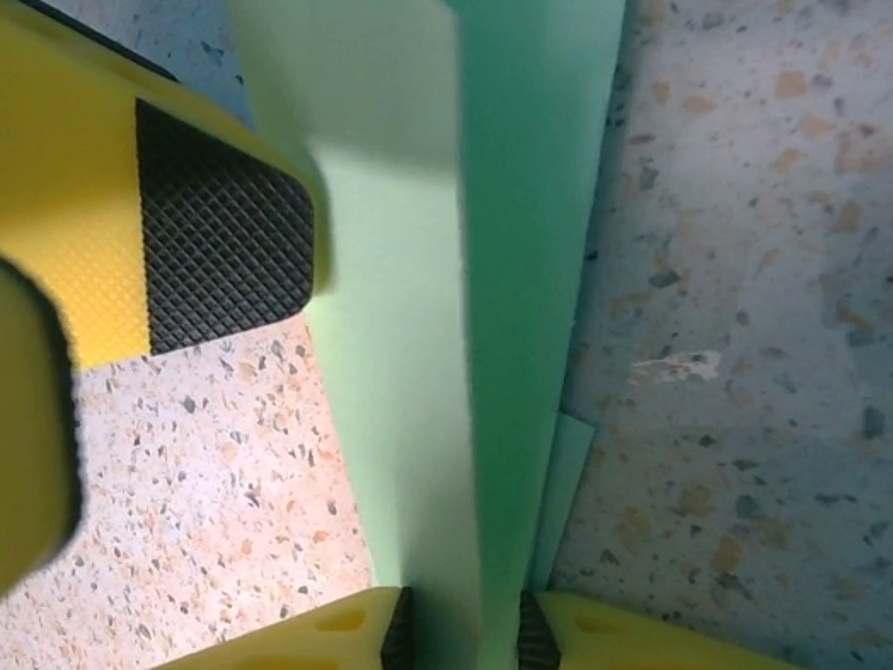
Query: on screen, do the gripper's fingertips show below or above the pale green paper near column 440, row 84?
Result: In the image, the gripper's fingertips are below the pale green paper near column 440, row 84.
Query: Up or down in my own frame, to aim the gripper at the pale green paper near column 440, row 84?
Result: It's up in the gripper's frame.
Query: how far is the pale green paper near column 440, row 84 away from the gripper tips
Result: I estimate 2.7 inches.
